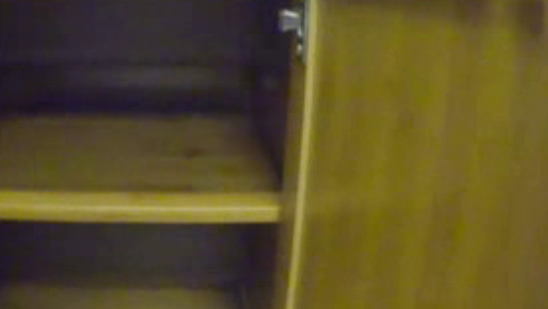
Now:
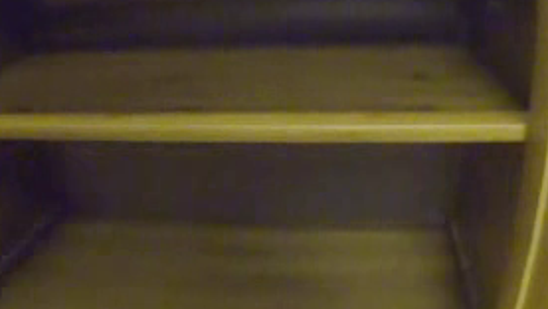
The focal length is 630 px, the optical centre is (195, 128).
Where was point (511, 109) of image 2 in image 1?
[268, 191]
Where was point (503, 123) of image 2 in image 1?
[258, 205]
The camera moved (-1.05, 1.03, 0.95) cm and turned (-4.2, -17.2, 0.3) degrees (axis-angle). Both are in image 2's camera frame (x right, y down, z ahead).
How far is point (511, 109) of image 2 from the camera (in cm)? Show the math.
Same point in image 1: (268, 191)
Lens distortion: too large to triangulate
Depth by eye ≈ 14.6 cm
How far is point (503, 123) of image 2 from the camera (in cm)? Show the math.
Same point in image 1: (258, 205)
Lens distortion: too large to triangulate
Depth by eye ≈ 13.7 cm
